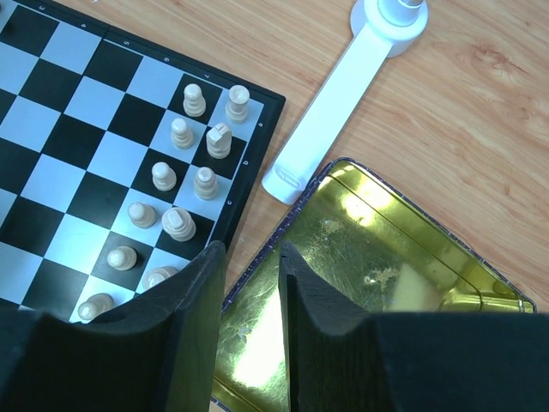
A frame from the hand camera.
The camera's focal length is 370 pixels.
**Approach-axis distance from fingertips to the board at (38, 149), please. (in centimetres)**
10.7 cm

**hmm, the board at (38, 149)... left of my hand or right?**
left

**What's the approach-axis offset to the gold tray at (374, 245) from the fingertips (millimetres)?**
79 mm

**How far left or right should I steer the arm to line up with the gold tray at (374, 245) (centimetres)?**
right: 8.9 cm

